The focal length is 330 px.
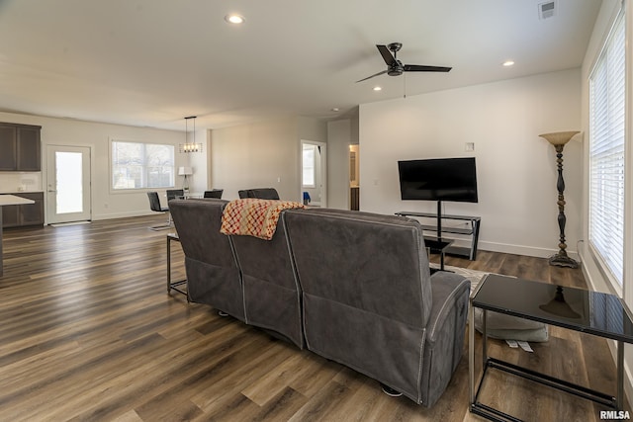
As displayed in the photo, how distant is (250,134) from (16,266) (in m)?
5.69

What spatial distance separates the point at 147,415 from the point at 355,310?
3.86ft

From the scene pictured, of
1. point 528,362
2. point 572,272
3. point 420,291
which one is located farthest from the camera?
point 572,272

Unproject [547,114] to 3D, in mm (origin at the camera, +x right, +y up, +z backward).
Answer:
(3261, 1368, -4609)

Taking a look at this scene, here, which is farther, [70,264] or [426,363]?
[70,264]

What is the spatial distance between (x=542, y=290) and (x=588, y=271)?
2.41 m

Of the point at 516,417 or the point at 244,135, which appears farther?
the point at 244,135

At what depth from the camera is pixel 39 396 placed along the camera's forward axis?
5.87 feet

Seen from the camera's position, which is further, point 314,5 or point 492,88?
point 492,88

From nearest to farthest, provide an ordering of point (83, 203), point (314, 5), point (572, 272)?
point (314, 5) → point (572, 272) → point (83, 203)

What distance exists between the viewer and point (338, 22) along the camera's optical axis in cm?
309

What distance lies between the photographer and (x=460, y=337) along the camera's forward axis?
76.0 inches

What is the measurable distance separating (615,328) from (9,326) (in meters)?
3.90

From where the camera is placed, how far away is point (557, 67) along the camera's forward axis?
4367 millimetres

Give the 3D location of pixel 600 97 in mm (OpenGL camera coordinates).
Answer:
(2628, 1051, -3018)

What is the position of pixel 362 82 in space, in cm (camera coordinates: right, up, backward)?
(70, 196, -499)

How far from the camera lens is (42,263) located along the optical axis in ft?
14.6

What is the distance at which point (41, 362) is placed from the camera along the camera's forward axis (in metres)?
2.12

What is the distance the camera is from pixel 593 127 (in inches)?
132

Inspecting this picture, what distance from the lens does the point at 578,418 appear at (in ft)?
5.29

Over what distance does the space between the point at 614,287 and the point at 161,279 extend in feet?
13.5

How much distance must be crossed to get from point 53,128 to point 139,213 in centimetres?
295

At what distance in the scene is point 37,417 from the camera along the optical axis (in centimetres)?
163
